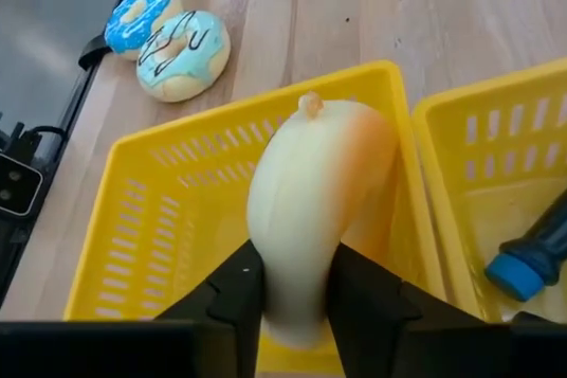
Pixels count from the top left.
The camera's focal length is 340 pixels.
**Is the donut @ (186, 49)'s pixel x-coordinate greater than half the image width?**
no

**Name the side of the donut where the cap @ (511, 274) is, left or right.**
right

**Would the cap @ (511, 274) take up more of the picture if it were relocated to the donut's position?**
no

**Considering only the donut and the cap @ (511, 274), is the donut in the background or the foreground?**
the background

